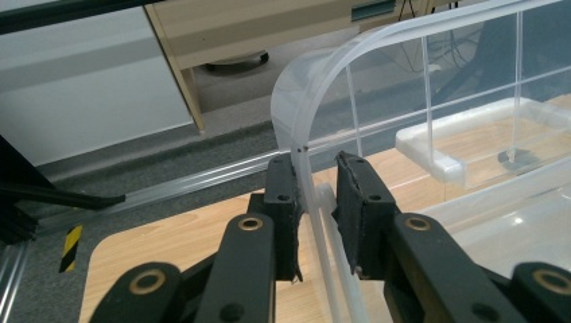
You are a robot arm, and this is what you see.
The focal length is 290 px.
Question: Let me know the depth of the point at (x=42, y=63). (in centimeters) Round it. Tell me briefly.
Answer: Approximately 102 cm.

Question: Out of the point at (x=70, y=175) and the point at (x=189, y=42), which is closer in? Tell me briefly.
Answer: The point at (x=189, y=42), it seems.

Question: distance from the point at (x=18, y=42) to the point at (x=103, y=216)? (in centimeters) Round it. Tell me briefly.
Answer: ~67 cm

Question: how much behind the point at (x=18, y=42) is the point at (x=103, y=216)
(in centimeters) Round it. Answer in a sentence.
Answer: The point at (x=103, y=216) is farther by 22 cm.

Question: So is the point at (x=201, y=98) further from the camera than 80 cm, would you say?
Answer: Yes.

Question: Report the depth value at the point at (x=179, y=174). (in centimeters) Round it. Tell me briefly.
Answer: 136 cm or so.

